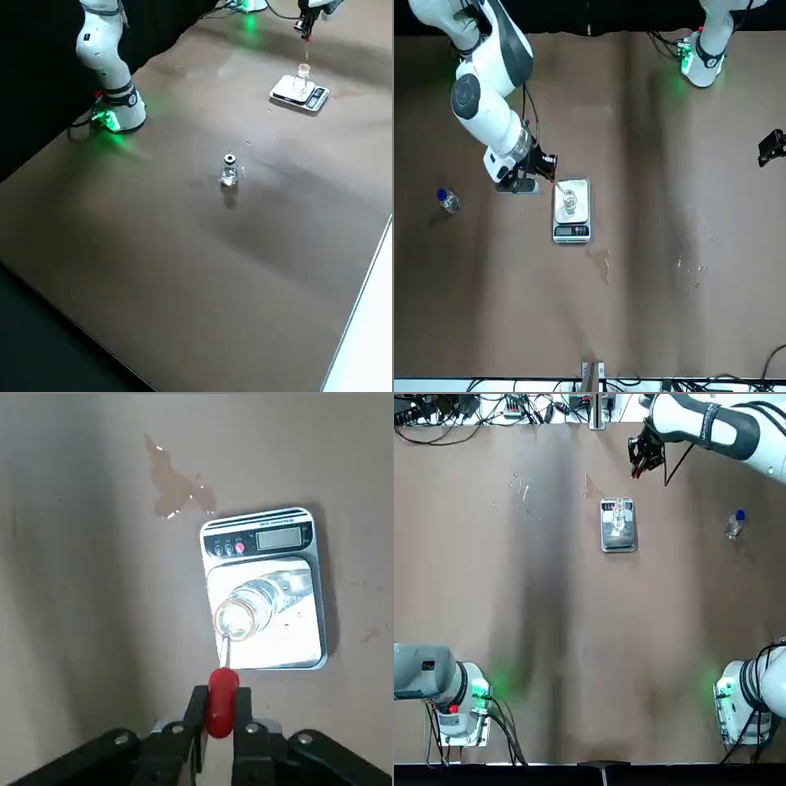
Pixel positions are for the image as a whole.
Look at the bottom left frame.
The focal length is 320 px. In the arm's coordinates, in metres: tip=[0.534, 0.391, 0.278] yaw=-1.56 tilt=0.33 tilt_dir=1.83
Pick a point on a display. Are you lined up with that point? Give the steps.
Display: at (278, 539)
Where the gripper would land: (297, 599)
Error right in the image ~ -0.026 m
Error up in the image ~ 0.070 m
Image right, in the arm's axes = (cos(yaw), sin(yaw)) = (cos(-1.56), sin(-1.56)) = (0.011, -1.000)
Image up, in the arm's axes = (-sin(yaw), cos(yaw)) = (1.000, 0.011)
Move = error right * image right + error up * image up = -0.026 * (0.011, -1.000) + 0.070 * (1.000, 0.011) = (0.070, 0.027) m
Target = tip + move = (0.534, 0.391) + (0.070, 0.027) = (0.604, 0.418) m
Length of the move = sqrt(0.070**2 + 0.027**2) = 0.075 m
Lined up (within 0.02 m)? 0.075 >= 0.02, so no
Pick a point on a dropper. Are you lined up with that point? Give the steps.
Dropper: at (221, 709)
Where the gripper would land: (297, 599)
Error right in the image ~ 0.006 m, after correcting for the viewing angle (in raw pixels, the point is left of the landing spot)
Error up in the image ~ 0.008 m, after correcting for the viewing angle (in raw pixels, the point is below the landing spot)
Image right, in the arm's axes = (cos(yaw), sin(yaw)) = (cos(-1.56), sin(-1.56)) = (0.011, -1.000)
Image up, in the arm's axes = (-sin(yaw), cos(yaw)) = (1.000, 0.011)
Move = error right * image right + error up * image up = 0.006 * (0.011, -1.000) + 0.008 * (1.000, 0.011) = (0.008, -0.006) m
Target = tip + move = (0.534, 0.391) + (0.008, -0.006) = (0.542, 0.385) m
Length of the move = sqrt(0.008**2 + (-0.006)**2) = 0.010 m
Lined up (within 0.02 m)? 0.010 < 0.02, so yes
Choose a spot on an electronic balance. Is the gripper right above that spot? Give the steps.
Electronic balance: at (293, 647)
Where the gripper would land: (297, 599)
Error right in the image ~ -0.004 m
Error up in the image ~ -0.063 m
Image right, in the arm's axes = (cos(yaw), sin(yaw)) = (cos(-1.56), sin(-1.56)) = (0.011, -1.000)
Image up, in the arm's axes = (-sin(yaw), cos(yaw)) = (1.000, 0.011)
Move = error right * image right + error up * image up = -0.004 * (0.011, -1.000) + (-0.063) * (1.000, 0.011) = (-0.063, 0.003) m
Target = tip + move = (0.534, 0.391) + (-0.063, 0.003) = (0.471, 0.394) m
Length of the move = sqrt((-0.063)**2 + 0.003**2) = 0.063 m
Lined up (within 0.02 m)? 0.063 >= 0.02, so no
